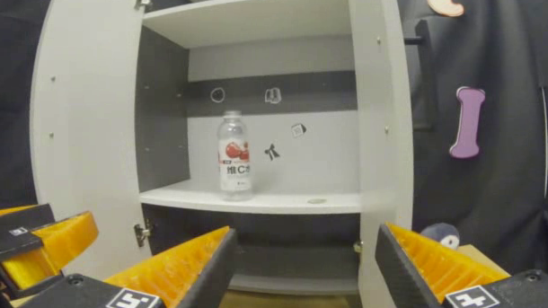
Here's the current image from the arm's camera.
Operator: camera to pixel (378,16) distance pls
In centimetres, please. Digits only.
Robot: 24.3
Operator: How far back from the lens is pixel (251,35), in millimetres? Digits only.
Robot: 709
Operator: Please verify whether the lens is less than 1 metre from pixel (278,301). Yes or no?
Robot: yes
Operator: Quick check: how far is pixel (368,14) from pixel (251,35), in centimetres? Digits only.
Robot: 48.4
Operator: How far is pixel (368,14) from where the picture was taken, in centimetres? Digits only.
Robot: 29.2
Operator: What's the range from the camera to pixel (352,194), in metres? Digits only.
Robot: 0.648
